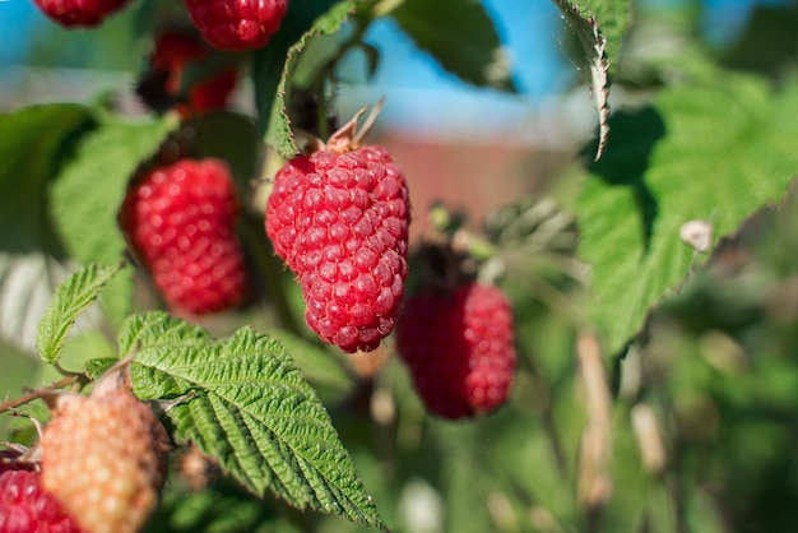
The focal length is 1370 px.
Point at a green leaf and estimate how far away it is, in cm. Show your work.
Pixel: (249, 412)
Edge pixels: (131, 318), (384, 524)
Size in the image = sqrt((384 - 131)^2 + (524 - 318)^2) = 326 px
True size ≈ 4.3 cm
Depth = focal length * true size / size in the image = 1370 * 4.3 / 326 = 18.1 cm
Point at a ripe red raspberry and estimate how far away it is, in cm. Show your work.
Pixel: (343, 240)
Edge pixels: (330, 138), (361, 350)
Size in the image = sqrt((361 - 330)^2 + (350 - 138)^2) = 214 px
True size ≈ 2.9 cm
Depth = focal length * true size / size in the image = 1370 * 2.9 / 214 = 18.6 cm
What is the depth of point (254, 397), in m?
0.181
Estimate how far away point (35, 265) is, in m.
0.248
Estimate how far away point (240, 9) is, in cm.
19.2
